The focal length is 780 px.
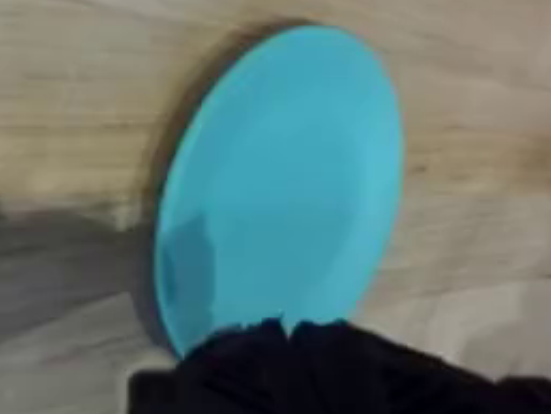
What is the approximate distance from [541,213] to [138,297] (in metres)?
0.26

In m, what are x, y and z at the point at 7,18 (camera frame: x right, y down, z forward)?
(-0.059, -0.042, 0.169)

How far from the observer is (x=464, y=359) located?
403 mm

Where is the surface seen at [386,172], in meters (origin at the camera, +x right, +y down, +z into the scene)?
(0.037, -0.011, 0.289)

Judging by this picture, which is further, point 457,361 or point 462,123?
point 457,361

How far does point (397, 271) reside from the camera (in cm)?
33.0

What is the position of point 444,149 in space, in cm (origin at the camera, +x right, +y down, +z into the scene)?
(6.4, -2.2, 33.3)

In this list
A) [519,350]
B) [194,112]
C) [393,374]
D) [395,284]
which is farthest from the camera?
[519,350]

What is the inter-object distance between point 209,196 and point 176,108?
2.7cm

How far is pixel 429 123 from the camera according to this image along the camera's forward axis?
12.54 inches

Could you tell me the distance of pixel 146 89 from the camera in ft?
0.67

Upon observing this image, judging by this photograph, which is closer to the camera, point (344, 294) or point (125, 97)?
point (125, 97)

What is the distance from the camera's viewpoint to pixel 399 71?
29.4cm

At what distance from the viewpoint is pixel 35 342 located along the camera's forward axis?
19.5cm

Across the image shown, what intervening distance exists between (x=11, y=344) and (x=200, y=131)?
0.247 feet

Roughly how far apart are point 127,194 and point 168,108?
2.6 cm

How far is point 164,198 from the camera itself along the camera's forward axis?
0.21m

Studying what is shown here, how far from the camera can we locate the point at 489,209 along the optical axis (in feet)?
1.24

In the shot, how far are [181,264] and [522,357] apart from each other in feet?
0.96

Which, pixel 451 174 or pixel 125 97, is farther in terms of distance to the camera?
pixel 451 174

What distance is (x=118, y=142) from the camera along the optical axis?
7.94 inches

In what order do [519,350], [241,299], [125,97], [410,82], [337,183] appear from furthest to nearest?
[519,350] → [410,82] → [337,183] → [241,299] → [125,97]

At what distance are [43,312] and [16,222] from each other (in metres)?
0.03
